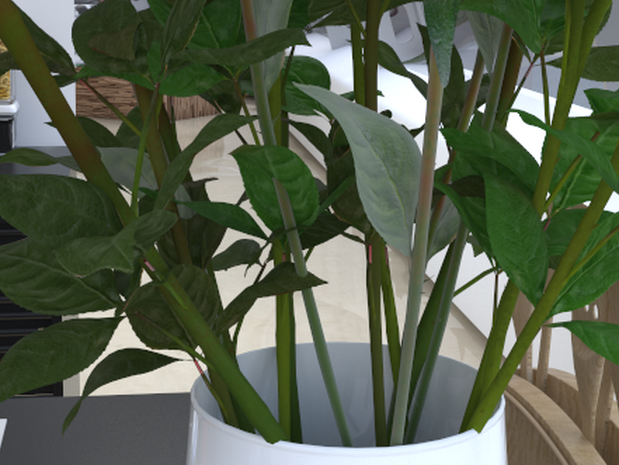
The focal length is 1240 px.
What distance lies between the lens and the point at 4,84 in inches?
110

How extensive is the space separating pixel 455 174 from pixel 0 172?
2267 mm

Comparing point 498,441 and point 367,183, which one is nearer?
point 367,183

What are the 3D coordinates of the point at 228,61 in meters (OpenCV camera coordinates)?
(-0.02, -0.05, 0.34)

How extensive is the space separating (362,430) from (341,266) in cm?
484

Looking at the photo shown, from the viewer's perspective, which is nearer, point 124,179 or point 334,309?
point 124,179

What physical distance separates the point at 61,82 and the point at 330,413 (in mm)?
188

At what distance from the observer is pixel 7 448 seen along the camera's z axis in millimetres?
1165

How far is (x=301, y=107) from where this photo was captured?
54 cm

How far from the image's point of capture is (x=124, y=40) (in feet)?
1.25

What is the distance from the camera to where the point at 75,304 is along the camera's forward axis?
421 millimetres

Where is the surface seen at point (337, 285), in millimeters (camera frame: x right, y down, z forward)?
(112, 213, 5076)

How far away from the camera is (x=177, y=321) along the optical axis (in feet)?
1.39

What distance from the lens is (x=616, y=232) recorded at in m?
0.44

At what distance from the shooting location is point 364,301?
15.9 feet

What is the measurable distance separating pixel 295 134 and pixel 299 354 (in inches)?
328

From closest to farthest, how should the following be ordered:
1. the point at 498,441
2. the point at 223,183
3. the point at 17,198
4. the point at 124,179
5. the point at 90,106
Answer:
the point at 17,198
the point at 498,441
the point at 124,179
the point at 223,183
the point at 90,106

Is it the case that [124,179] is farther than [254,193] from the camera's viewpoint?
Yes

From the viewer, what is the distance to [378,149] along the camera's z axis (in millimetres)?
366

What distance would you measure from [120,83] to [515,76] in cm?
965

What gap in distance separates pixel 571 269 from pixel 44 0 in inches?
105

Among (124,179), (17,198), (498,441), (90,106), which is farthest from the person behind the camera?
(90,106)

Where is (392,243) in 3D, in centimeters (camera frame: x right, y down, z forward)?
(2, 0, 37)
